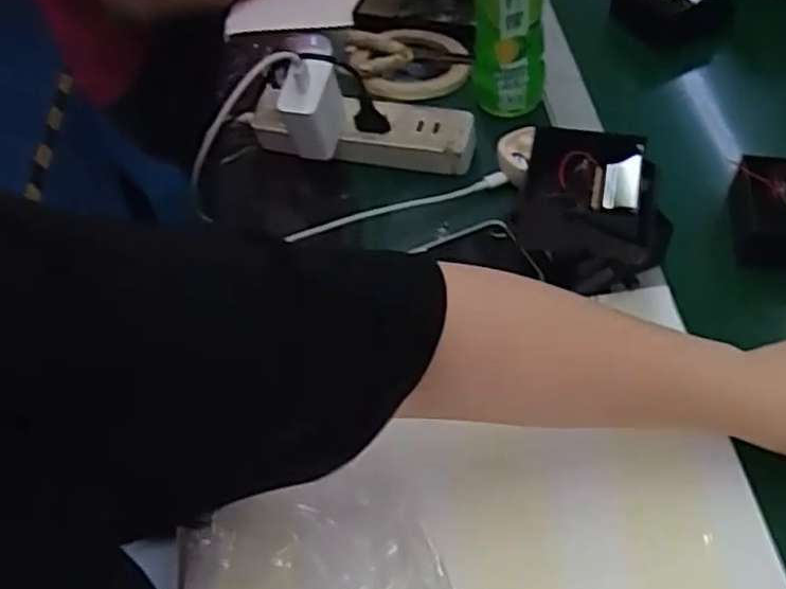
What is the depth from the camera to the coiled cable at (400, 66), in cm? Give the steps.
Edges: (348, 63), (470, 63)
True size across the view ≈ 11.8 cm
Apparent size = 470 − 348 = 122 px
Focal length ≈ 720 px
Distance = focal length × true size / apparent size = 720 × 11.8 / 122 = 69.6 cm
